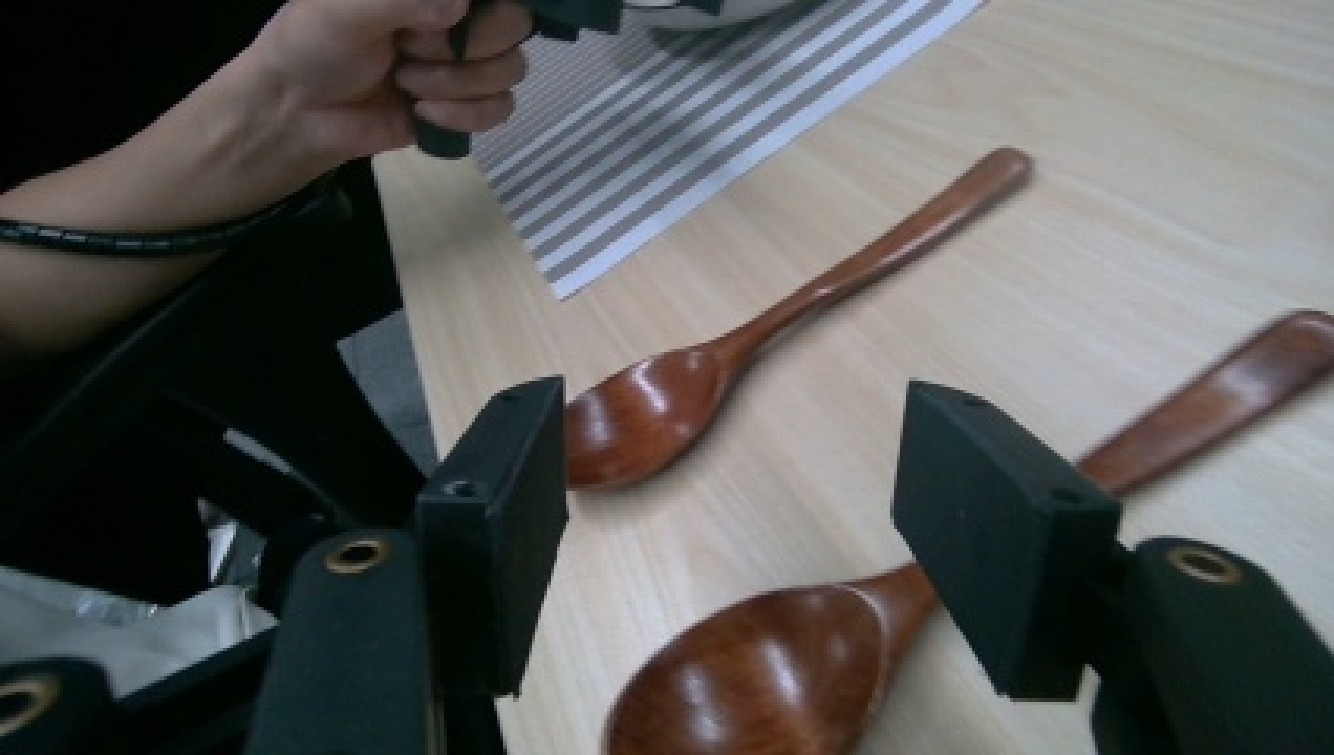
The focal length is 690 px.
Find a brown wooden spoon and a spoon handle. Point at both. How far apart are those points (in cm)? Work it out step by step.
Brown wooden spoon: at (766, 684), depth ≈ 15.1 cm
Spoon handle: at (1002, 168), depth ≈ 21.7 cm
Offset across the image ≈ 15.9 cm
Depth offset = 21.7 - 15.1 = 6.6 cm
Total distance = √(offset across the image² + depth offset²) = √(15.9² + 6.6²) = 17.2 cm
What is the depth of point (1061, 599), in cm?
7.1
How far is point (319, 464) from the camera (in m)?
0.474
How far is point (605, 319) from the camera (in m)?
0.268
